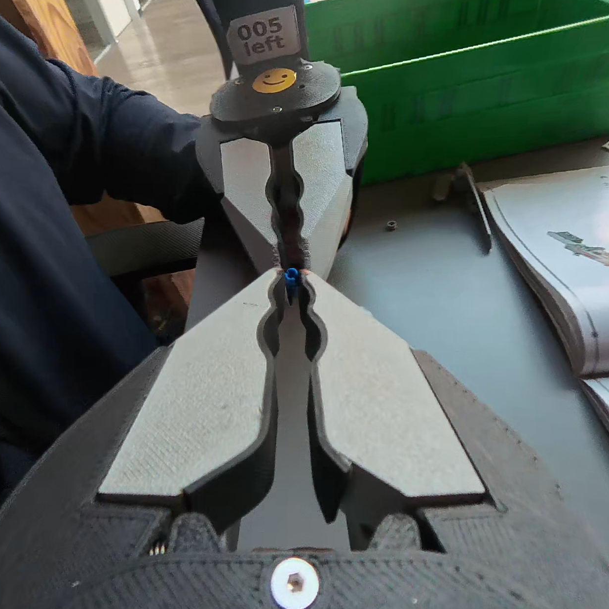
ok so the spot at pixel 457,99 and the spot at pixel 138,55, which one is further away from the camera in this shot the spot at pixel 138,55
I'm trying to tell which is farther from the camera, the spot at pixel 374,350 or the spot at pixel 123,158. the spot at pixel 123,158
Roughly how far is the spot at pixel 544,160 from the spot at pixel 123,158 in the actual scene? roughly 15.3 inches
